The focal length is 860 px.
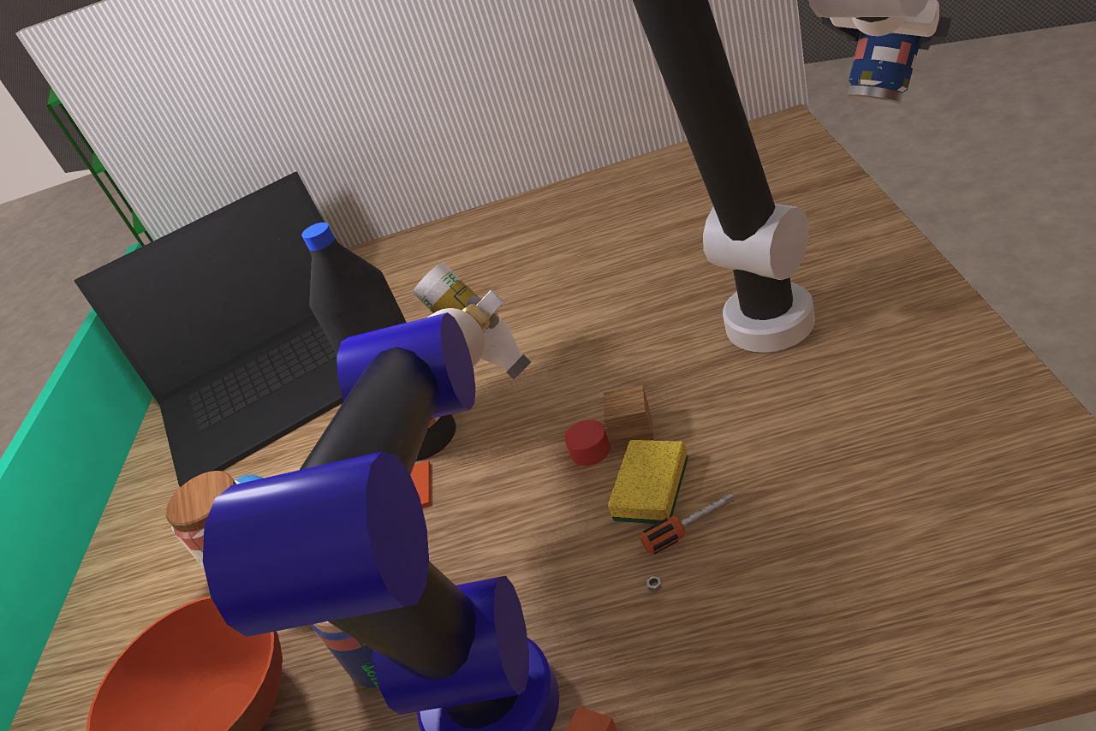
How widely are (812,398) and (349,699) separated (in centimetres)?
57.3

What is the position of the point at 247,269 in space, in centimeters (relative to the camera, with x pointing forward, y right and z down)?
(132.4, -46.3, -14.9)

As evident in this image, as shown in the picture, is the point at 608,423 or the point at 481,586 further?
the point at 608,423

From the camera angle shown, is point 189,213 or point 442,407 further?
point 189,213

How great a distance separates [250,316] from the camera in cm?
134.2

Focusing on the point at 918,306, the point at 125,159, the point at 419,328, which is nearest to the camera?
the point at 419,328

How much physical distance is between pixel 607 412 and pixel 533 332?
275mm

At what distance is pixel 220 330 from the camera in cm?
133.0

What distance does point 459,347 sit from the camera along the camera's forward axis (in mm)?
819

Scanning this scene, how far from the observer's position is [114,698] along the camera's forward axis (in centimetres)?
82.9

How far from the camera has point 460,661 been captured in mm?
650

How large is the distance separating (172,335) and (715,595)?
925 mm

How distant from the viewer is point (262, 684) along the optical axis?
0.768 meters

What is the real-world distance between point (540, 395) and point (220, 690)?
487 millimetres

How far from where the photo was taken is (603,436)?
3.147 ft

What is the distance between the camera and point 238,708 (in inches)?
33.30

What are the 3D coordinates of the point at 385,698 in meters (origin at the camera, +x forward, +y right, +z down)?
(0.673, -0.127, 0.261)
